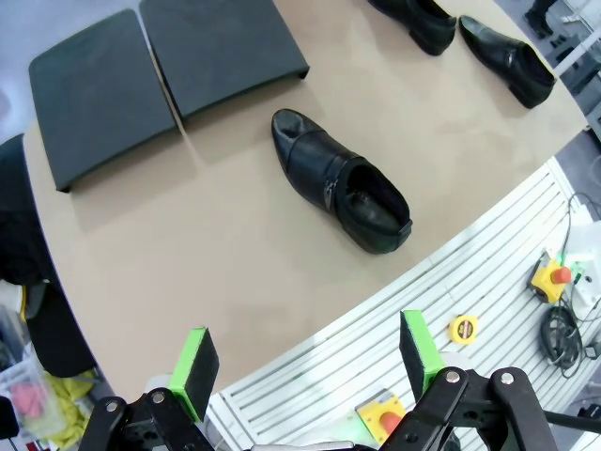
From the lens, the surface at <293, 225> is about 0.508 metres away.
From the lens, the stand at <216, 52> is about 0.467 metres away.
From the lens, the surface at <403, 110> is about 0.573 metres away.
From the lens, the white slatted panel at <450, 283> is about 0.661 metres away.
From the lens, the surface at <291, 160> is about 0.493 metres away.
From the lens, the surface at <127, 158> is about 0.500 metres away.
